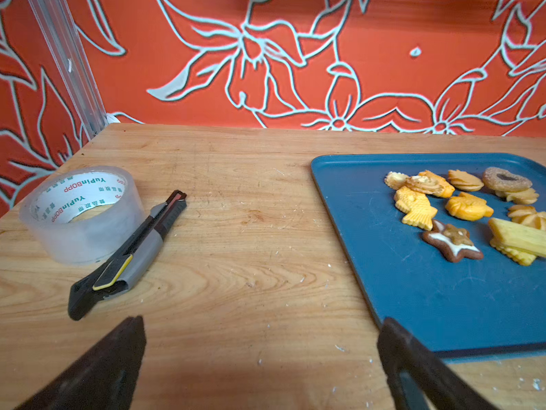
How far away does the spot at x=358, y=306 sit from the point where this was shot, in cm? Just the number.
20.4
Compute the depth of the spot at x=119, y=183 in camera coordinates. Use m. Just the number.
0.252
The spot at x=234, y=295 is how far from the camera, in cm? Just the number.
20.1
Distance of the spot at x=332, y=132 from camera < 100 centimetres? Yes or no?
Yes.
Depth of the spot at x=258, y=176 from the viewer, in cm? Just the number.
33.8
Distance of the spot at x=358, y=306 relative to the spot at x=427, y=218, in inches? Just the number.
5.4
